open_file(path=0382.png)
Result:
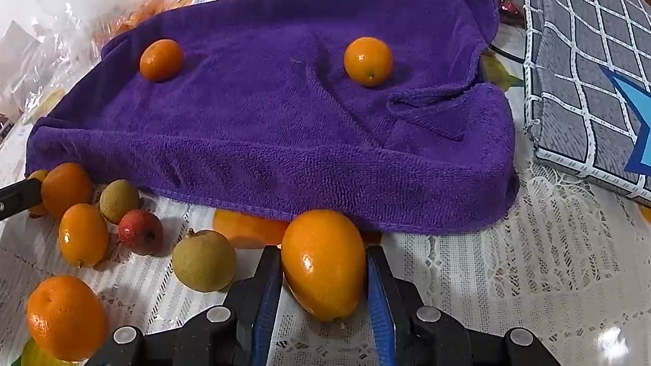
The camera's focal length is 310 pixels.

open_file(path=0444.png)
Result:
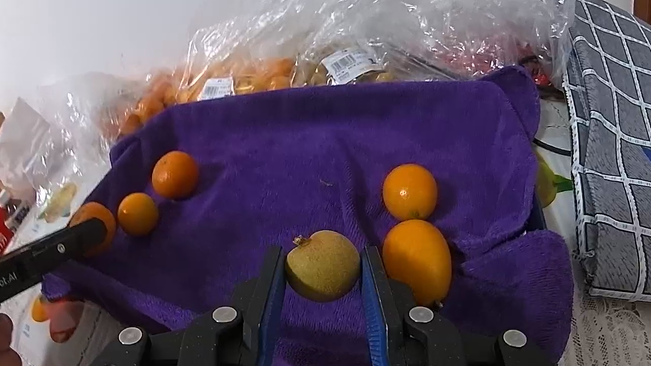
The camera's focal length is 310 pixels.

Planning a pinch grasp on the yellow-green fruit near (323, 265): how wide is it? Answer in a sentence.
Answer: The span of the yellow-green fruit near (323, 265) from edge to edge is 2.7 cm.
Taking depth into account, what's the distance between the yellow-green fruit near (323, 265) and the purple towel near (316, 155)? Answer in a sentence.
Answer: As the crow flies, the yellow-green fruit near (323, 265) to the purple towel near (316, 155) is 14.3 cm.
